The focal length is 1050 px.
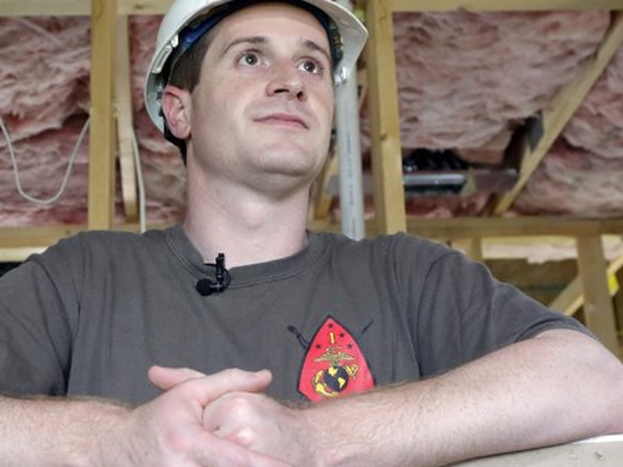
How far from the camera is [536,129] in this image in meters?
4.52

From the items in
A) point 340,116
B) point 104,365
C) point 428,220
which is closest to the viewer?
point 104,365

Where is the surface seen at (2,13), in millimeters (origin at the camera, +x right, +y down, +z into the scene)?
(-878, -626, 2925)

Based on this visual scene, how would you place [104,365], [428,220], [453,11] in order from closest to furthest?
1. [104,365]
2. [453,11]
3. [428,220]

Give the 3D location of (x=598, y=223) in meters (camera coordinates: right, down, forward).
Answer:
(1.43, -0.05, 5.33)

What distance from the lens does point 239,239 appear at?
64.1 inches

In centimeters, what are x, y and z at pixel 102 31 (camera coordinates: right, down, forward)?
(-55, -53, 272)

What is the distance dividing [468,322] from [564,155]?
3573 mm

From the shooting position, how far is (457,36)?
12.4ft

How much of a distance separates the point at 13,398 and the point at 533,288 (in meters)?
6.29

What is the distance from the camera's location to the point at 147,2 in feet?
9.62

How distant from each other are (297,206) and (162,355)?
382mm

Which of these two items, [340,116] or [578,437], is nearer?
[578,437]

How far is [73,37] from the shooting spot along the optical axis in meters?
3.56

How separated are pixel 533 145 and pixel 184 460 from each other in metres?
3.81

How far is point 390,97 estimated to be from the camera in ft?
8.79

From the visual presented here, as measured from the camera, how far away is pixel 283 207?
165 cm

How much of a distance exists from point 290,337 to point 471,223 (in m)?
3.91

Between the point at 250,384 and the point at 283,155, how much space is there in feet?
2.25

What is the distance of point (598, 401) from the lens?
3.80 feet

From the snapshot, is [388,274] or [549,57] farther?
[549,57]

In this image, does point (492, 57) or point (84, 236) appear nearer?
point (84, 236)

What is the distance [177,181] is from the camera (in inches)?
187
